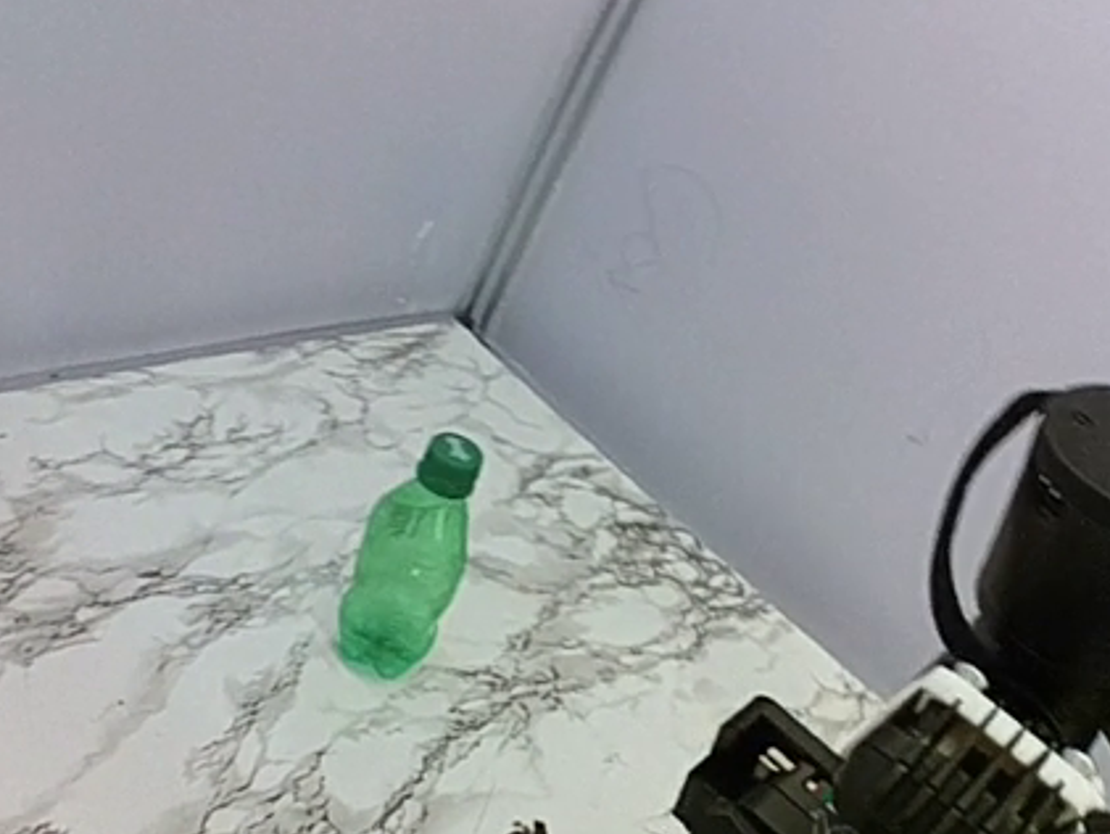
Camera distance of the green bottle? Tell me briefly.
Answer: 18 inches or so.
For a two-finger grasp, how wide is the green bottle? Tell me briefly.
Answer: Around 2 inches across.
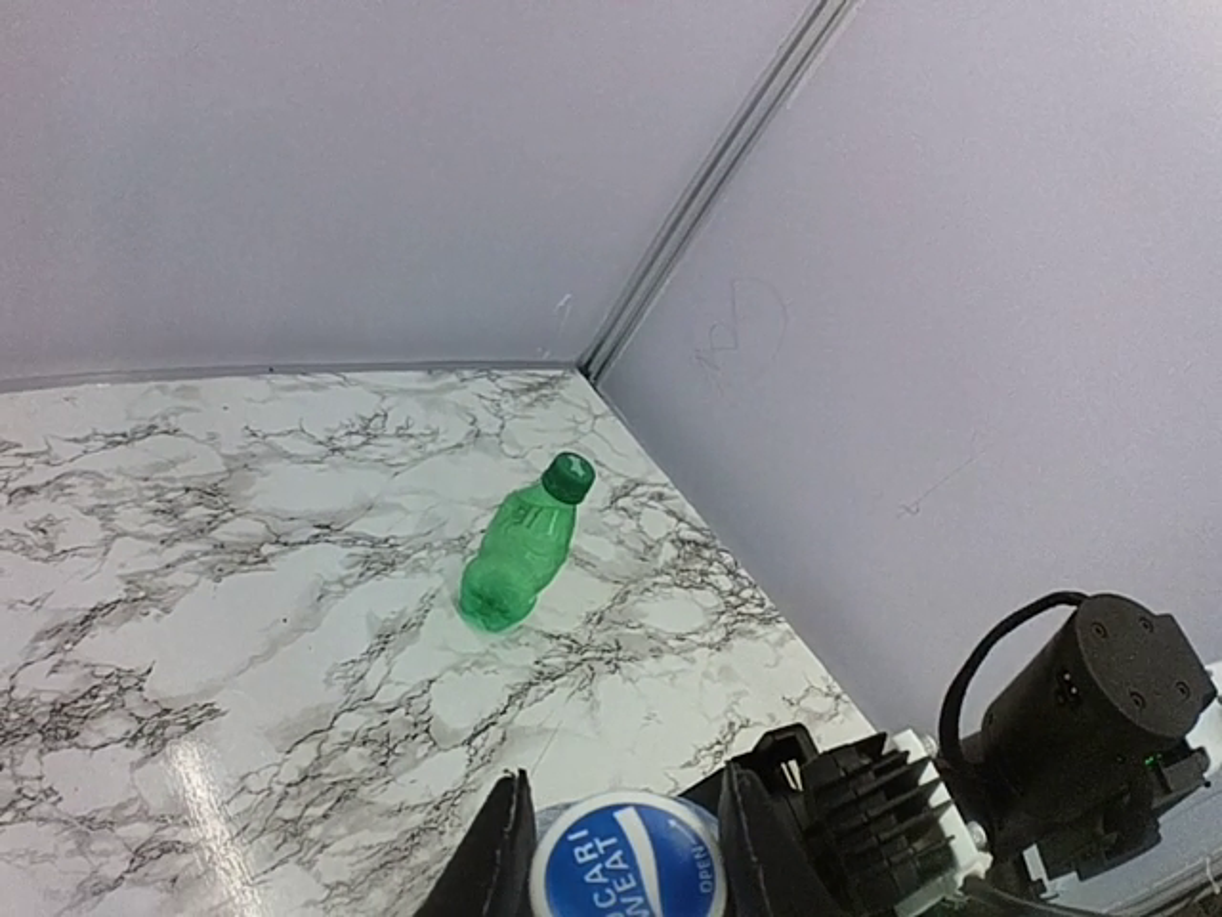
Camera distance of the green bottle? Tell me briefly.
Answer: 18 inches or so.
